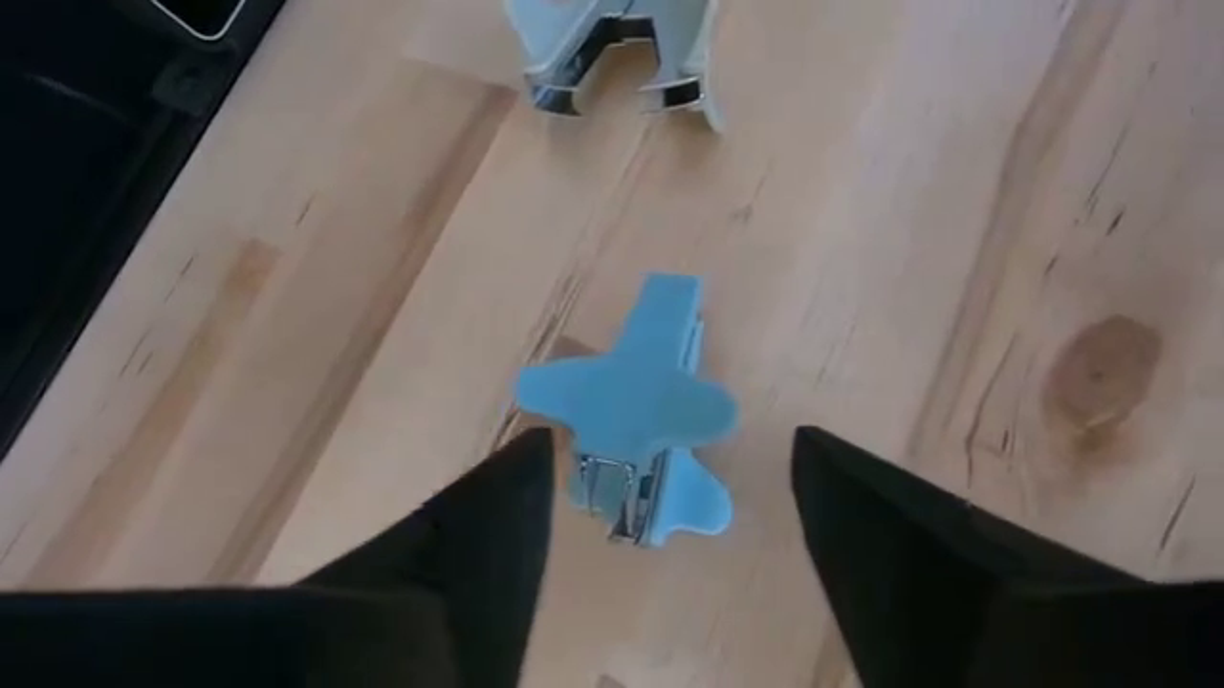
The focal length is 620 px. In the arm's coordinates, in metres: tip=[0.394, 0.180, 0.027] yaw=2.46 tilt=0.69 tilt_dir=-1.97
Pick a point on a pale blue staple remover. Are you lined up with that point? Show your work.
Pale blue staple remover: at (641, 409)
Where the gripper would land if lowered straight down: (684, 449)
Offset right in the picture: about -0.006 m
Offset up in the picture: about 0.006 m
Picture right, in the arm's axes = (cos(yaw), sin(yaw)) = (cos(2.46), sin(2.46)) = (-0.777, 0.630)
Picture up, in the arm's axes = (-sin(yaw), cos(yaw)) = (-0.630, -0.777)
Move = offset right * picture right + offset up * picture up = -0.006 * (-0.777, 0.630) + 0.006 * (-0.630, -0.777) = (0.001, -0.008) m
Goal = tip + move = (0.394, 0.180) + (0.001, -0.008) = (0.395, 0.172) m
Distance to move = sqrt(0.001^2 + (-0.008)^2) = 0.008 m
Lined up (within 0.02 m)? 0.008 < 0.02, so yes
